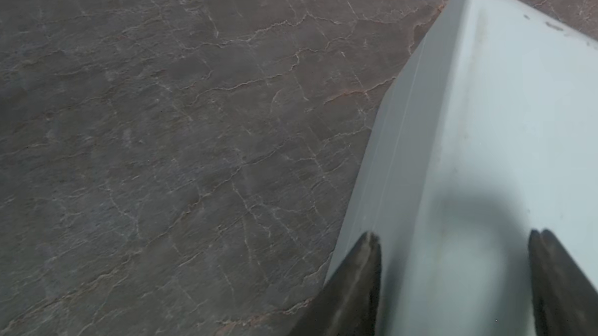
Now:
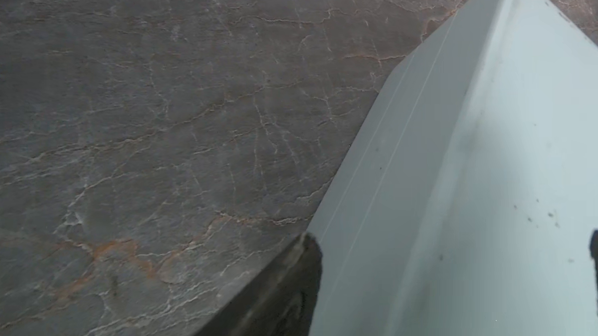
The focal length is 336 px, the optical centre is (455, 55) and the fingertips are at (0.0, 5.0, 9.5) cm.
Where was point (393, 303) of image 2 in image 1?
out of view
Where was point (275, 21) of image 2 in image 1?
[237, 86]
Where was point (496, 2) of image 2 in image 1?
[454, 39]
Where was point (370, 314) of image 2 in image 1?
out of view
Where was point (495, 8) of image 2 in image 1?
[454, 49]
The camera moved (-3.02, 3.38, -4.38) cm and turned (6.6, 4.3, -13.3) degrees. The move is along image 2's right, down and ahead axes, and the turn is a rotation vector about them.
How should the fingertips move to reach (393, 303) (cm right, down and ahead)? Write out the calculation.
Same point in image 1: out of view, so can't triangulate
Depth ≈ 9.2 cm
Right of the camera ≈ -1.7 cm
Down from the camera ≈ 6.3 cm
Offset = (right, down, depth) - fingertips = (-1.7, 6.3, 9.2) - (0.0, 5.0, 9.5) = (-1.7, 1.3, -0.3) cm
If I closed now, would that point be between the fingertips? yes
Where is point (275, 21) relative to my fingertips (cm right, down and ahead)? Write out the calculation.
Same point in image 1: (237, 86)
Lens distortion: small
Corrected for the turn = (237, 86) rotated by (-6.6, -4.3, 13.3) degrees = (191, 70)
Disparity in x = 191 - 275 = -84 px
Pixels from centre = 191 - 455 = -264 px
Depth = (focal length * move right - pixels from centre * move ahead) / disparity = (336 * (-3.02) - (-264) * (-4.38)) / (-84) = (-1014.72 - 1156.32) / (-84) = -2171.04 / (-84) = 25.8 cm
Right of the camera = (x - centre x) * depth / focal length = (275 - 455) * 25.8 / 336 = -13.8 cm
Down from the camera = (y - centre y) * depth / focal length = (21 - 55) * 25.8 / 336 = -2.6 cm
Offset = (right, down, depth) - fingertips = (-13.8, -2.6, 25.8) - (0.0, 5.0, 9.5) = (-13.8, -7.6, 16.3) cm
If I closed now, would that point be between the fingertips? no
